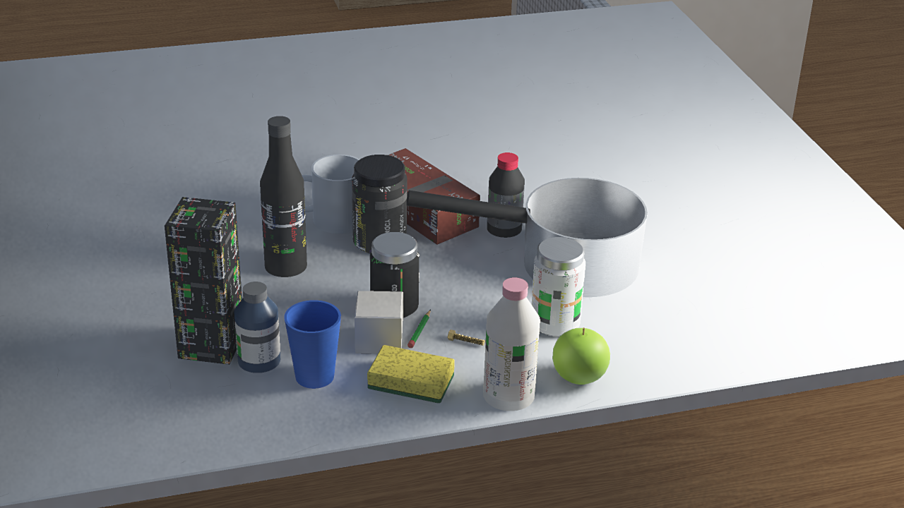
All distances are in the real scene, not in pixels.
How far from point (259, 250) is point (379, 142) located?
366 mm

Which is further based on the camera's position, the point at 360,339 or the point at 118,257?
the point at 118,257

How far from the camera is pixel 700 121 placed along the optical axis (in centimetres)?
241.2

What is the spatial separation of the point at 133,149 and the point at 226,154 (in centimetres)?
15.2

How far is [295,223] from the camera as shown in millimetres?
1945

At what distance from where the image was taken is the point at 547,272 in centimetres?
182.8

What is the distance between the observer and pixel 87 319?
1.890 meters

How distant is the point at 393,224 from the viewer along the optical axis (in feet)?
6.602

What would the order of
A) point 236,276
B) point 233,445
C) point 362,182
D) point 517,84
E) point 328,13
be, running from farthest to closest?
1. point 328,13
2. point 517,84
3. point 362,182
4. point 236,276
5. point 233,445

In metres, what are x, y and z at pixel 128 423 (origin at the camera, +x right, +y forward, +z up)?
(-0.391, 1.714, -0.206)

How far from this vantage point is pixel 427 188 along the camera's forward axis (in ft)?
6.858

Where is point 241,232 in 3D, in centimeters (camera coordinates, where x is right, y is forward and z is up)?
(-30.9, 208.2, 3.2)

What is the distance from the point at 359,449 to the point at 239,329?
22.6cm

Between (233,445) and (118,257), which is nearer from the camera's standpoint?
(233,445)

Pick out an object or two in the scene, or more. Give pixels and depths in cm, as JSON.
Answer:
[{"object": "sponge", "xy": [411, 374], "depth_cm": 176.5}, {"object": "cup", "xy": [313, 341], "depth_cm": 172.8}]

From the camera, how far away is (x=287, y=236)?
1950 mm

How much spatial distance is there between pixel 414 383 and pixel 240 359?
231 millimetres

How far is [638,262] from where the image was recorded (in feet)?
6.516
